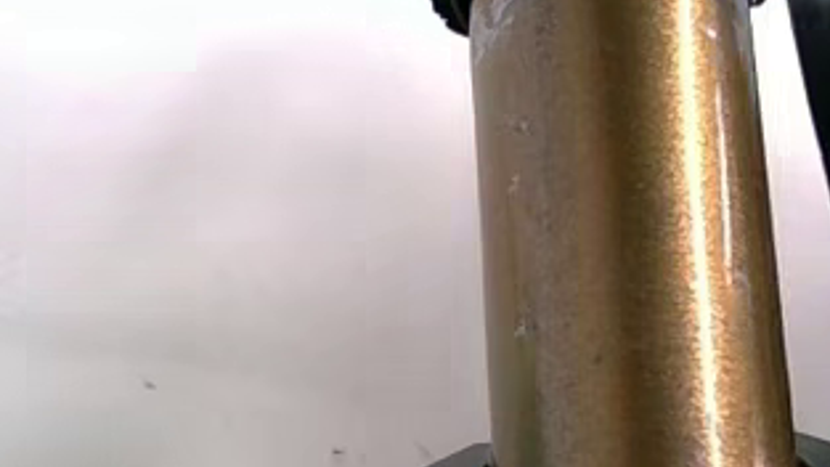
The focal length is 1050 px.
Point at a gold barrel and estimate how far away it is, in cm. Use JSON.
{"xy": [637, 370], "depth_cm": 7.5}
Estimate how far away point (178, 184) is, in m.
0.30
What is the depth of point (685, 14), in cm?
8.2
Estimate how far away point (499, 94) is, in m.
0.09
